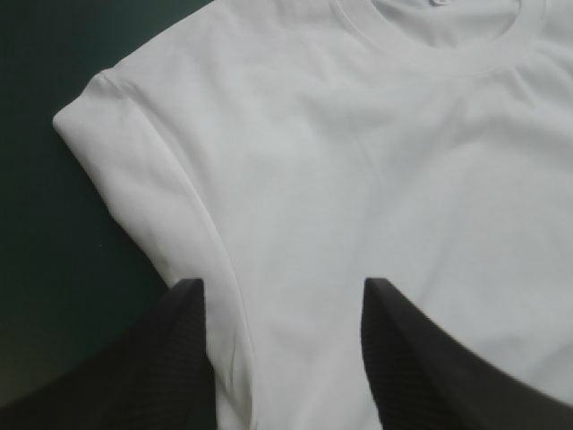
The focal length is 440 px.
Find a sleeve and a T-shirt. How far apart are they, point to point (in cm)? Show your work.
Sleeve: at (148, 193), depth ≈ 24.0 cm
T-shirt: at (289, 151), depth ≈ 27.3 cm
Difference across the image ≈ 8.1 cm
Depth difference = 27.3 − 24.0 = 3.3 cm
Distance = √(difference across the image² + depth difference²) = √(8.1² + 3.3²) = 8.7 cm
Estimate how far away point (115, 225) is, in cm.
25.6
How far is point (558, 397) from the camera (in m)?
0.274
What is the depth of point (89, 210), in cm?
25.5
